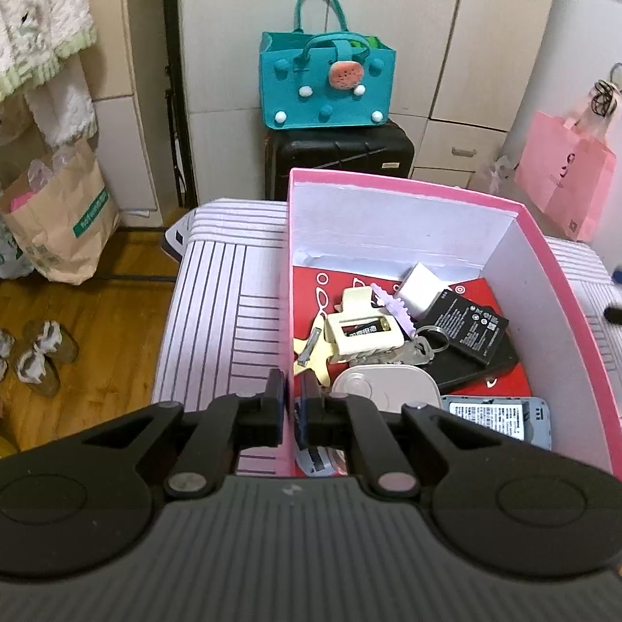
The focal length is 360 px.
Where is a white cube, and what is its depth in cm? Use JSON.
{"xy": [419, 292], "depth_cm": 28.2}
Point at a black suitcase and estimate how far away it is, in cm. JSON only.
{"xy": [338, 158], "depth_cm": 77.6}
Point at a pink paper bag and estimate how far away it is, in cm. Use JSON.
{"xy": [564, 172], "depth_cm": 70.6}
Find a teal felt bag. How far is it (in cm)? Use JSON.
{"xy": [326, 81], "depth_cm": 66.5}
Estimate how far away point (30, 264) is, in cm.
88.5
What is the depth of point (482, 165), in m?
1.095
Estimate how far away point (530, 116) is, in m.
0.872
